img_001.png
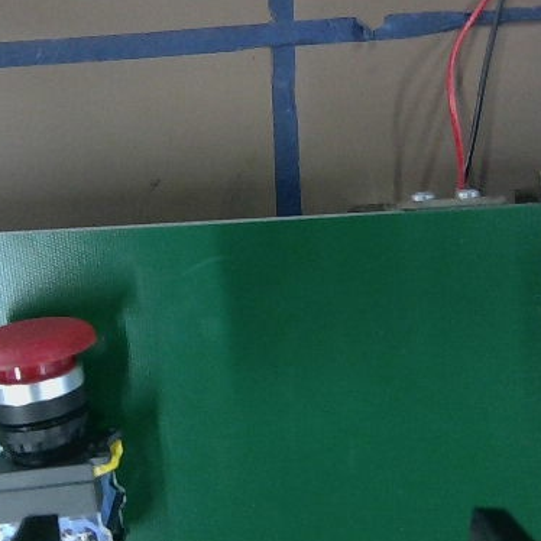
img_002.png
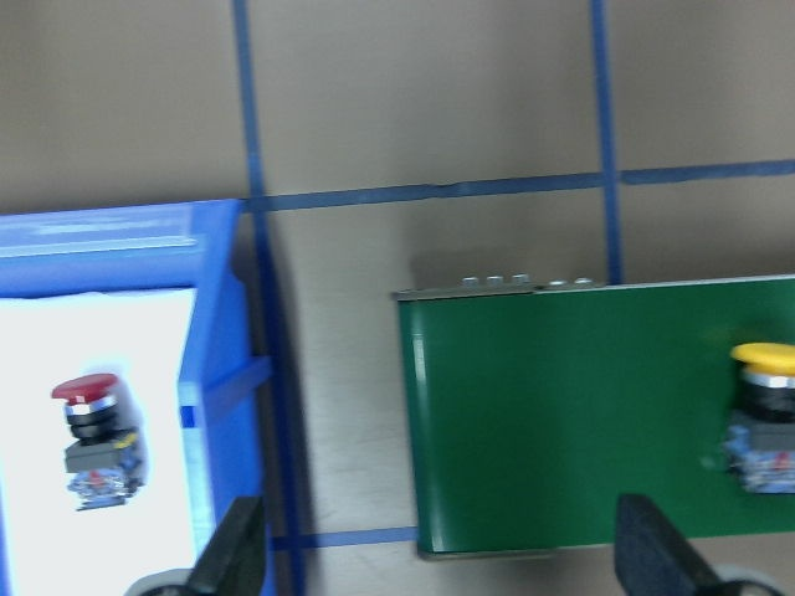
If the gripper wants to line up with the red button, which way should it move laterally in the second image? Left
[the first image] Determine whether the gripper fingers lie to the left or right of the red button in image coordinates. Right
